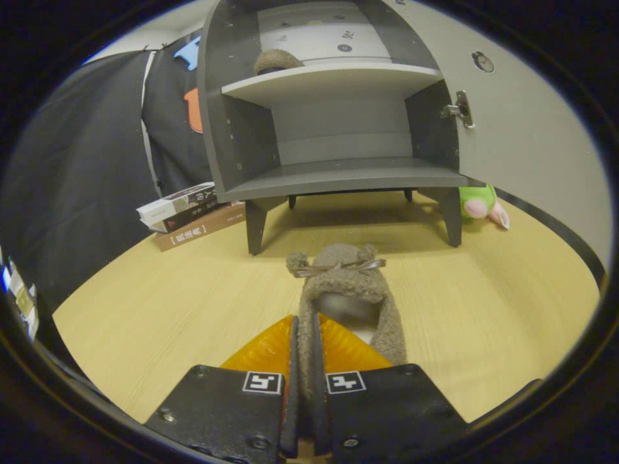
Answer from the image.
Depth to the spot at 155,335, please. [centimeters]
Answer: approx. 17.9 centimetres
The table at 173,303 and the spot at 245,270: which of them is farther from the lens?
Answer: the spot at 245,270
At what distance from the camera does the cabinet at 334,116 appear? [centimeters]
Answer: approx. 46.2 centimetres
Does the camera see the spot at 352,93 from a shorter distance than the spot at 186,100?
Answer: yes
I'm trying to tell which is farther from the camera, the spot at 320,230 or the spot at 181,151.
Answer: the spot at 181,151
